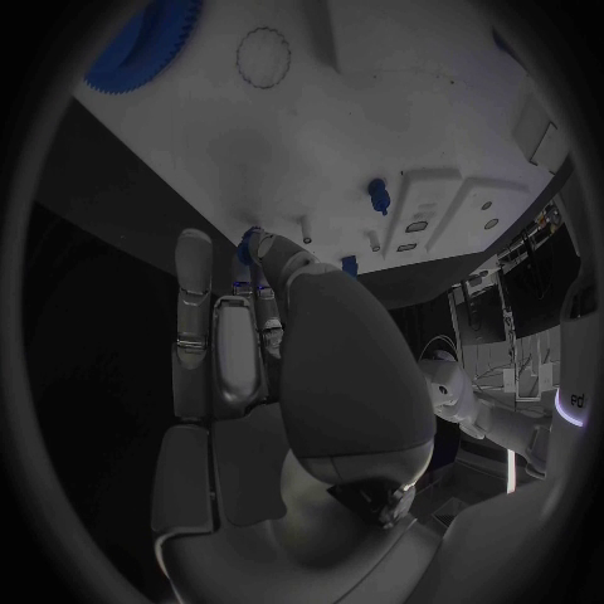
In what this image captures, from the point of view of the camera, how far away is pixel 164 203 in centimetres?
10.1

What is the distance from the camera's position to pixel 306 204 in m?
0.125

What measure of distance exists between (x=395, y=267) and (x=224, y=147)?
0.268 meters

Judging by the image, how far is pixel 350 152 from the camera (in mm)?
86

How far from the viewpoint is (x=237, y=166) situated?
8.7cm

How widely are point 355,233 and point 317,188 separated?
6.9 centimetres

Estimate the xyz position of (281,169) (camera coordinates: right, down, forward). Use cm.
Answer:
(-1.1, -6.6, 9.4)

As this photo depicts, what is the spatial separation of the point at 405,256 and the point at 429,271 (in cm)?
13.8

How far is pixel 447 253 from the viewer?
0.655 feet

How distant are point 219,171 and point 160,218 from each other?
0.253ft

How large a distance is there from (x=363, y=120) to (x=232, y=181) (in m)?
0.084

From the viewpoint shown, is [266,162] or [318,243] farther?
[318,243]

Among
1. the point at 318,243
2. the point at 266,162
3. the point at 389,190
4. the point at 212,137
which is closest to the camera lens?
the point at 212,137

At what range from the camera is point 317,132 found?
0.075 meters

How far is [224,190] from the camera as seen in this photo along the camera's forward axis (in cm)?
10.0

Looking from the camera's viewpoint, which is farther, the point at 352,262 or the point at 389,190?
the point at 352,262

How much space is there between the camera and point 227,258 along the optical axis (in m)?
0.190

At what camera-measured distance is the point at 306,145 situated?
82 millimetres

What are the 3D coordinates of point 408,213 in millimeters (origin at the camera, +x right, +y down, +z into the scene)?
(97, -61, 123)

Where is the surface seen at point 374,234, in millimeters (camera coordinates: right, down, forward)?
(79, -55, 160)

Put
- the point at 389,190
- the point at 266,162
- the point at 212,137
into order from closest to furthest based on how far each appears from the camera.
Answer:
1. the point at 212,137
2. the point at 266,162
3. the point at 389,190

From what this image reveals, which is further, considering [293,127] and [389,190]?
[389,190]
